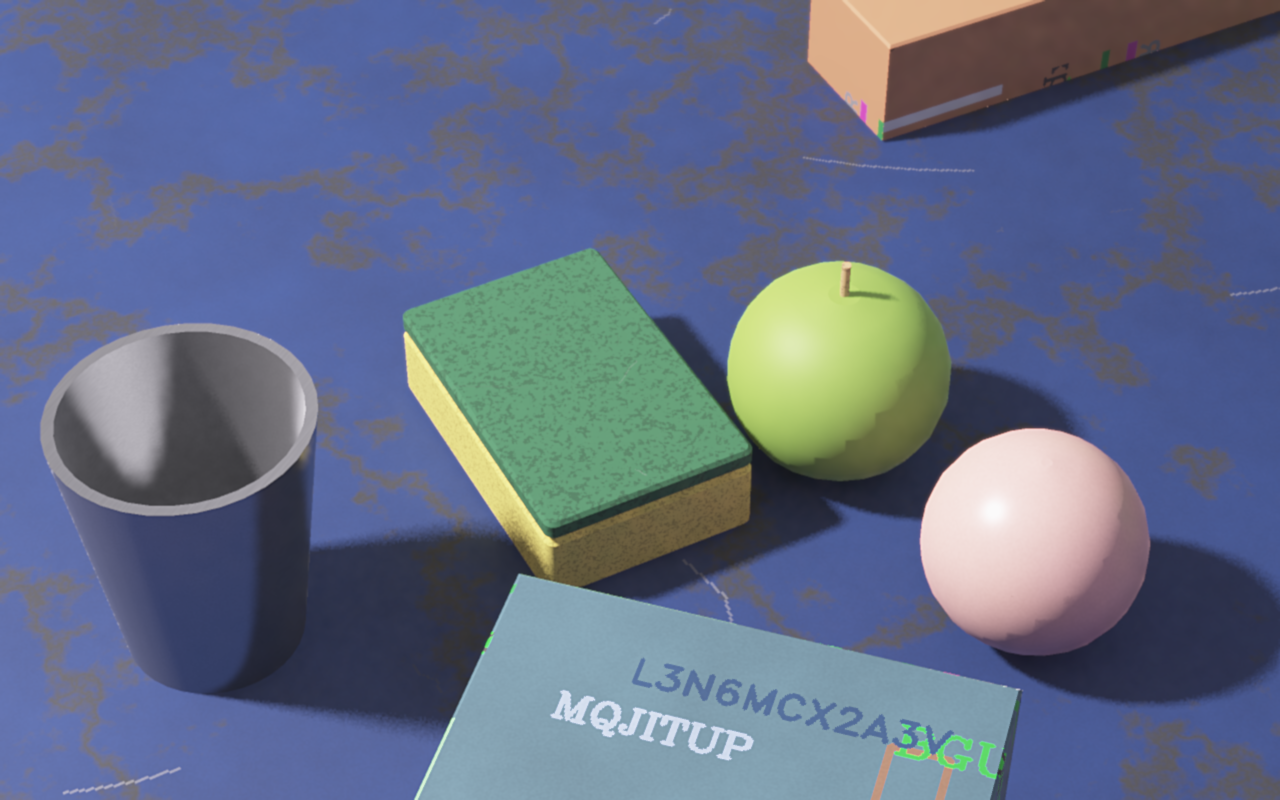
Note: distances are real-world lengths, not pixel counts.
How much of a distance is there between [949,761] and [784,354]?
0.164m

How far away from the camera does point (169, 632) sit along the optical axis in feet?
2.046

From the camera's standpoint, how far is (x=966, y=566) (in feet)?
2.042

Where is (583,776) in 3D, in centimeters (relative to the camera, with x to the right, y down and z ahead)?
(-1.2, 7.7, 52.5)

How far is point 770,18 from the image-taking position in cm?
85.3

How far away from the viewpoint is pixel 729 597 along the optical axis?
66.7cm

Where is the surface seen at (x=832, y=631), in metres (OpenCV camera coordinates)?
(0.050, 0.060, 0.659)

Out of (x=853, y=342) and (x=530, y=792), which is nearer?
(x=530, y=792)

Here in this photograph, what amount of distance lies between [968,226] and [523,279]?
14.7 centimetres

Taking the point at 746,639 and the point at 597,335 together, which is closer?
the point at 746,639

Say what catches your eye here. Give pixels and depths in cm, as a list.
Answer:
- sponge (577, 419): 67.4 cm
- ball (1035, 542): 61.4 cm

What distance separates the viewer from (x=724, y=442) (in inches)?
26.29

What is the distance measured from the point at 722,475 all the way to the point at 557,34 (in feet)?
0.761

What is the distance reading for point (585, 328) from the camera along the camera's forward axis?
2.295 ft

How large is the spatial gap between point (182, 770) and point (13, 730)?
45mm

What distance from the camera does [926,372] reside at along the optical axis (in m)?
0.668

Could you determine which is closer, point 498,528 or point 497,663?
point 497,663

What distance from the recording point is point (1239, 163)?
0.797m
